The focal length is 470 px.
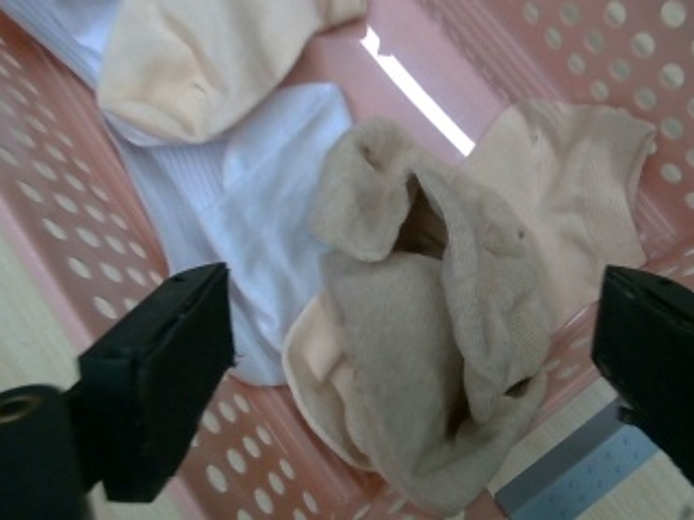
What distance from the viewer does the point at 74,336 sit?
129 mm

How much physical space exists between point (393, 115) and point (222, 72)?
3.01 inches

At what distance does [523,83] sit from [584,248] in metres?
0.080

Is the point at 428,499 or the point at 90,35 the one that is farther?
the point at 90,35

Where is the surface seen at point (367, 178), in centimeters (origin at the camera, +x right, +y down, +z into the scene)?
(0.8, -3.0, 17.4)

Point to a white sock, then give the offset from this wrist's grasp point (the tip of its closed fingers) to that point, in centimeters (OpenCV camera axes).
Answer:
[248, 206], offset (-5.2, -2.7, 7.0)

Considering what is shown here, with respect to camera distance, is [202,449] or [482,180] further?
[482,180]

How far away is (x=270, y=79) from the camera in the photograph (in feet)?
0.620

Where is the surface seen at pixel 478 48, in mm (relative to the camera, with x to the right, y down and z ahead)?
(61, -99, 216)

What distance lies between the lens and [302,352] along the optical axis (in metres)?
0.190

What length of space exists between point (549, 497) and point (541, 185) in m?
0.132

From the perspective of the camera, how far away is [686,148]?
0.560 ft

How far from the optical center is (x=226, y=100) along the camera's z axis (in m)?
0.180

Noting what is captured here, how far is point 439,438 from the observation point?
0.473ft

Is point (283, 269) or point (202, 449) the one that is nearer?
point (202, 449)

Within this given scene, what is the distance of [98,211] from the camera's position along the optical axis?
185 millimetres

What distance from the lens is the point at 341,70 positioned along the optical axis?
21.9 centimetres

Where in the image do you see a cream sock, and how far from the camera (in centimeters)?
(571, 176), 19.4 centimeters

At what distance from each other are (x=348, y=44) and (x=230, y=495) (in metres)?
0.192

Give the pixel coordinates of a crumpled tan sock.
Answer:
(432, 349)
